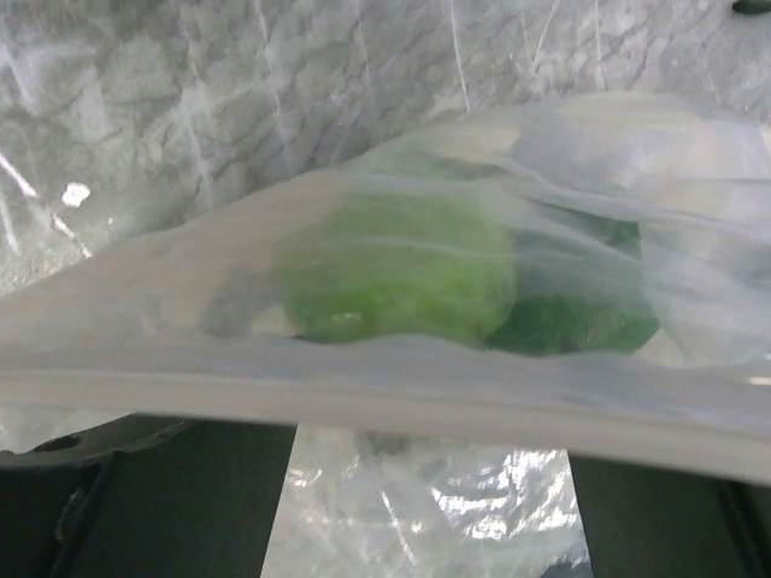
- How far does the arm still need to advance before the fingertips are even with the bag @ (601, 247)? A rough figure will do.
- The bag @ (601, 247): 0.06 m.
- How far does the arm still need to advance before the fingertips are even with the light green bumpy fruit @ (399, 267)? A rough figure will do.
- The light green bumpy fruit @ (399, 267): 0.03 m.
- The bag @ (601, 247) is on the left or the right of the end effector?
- Right for the bag @ (601, 247).
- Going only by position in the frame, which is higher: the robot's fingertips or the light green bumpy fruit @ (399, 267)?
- In the frame, the light green bumpy fruit @ (399, 267) appears higher than the robot's fingertips.
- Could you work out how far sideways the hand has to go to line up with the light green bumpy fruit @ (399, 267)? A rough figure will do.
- That's 0.01 m left.
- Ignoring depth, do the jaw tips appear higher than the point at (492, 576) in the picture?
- Yes.
